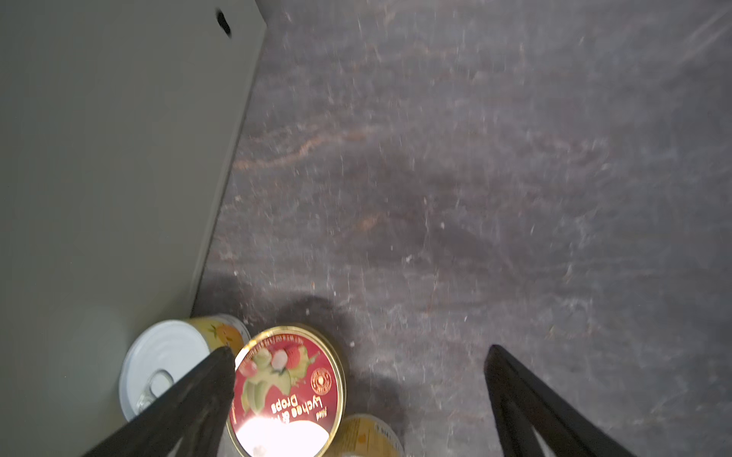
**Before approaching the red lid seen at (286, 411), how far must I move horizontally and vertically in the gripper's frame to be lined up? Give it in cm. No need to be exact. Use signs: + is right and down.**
(-6, 13)

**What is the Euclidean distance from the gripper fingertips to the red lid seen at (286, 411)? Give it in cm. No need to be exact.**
15

